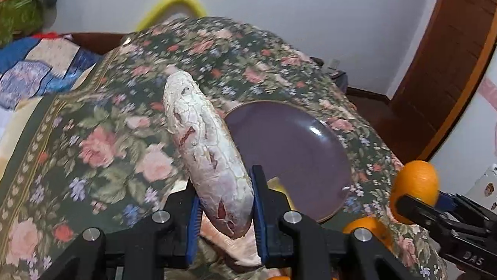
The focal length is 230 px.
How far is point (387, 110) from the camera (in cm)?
192.2
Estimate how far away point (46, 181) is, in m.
0.192
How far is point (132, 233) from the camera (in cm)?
6.7
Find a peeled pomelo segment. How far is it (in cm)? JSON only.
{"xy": [205, 150], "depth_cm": 9.2}
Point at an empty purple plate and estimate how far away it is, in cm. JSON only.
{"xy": [296, 142], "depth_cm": 32.3}
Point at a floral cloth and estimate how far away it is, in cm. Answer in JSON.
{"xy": [75, 157], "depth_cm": 21.4}
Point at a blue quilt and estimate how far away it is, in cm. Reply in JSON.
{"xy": [38, 70], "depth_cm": 59.8}
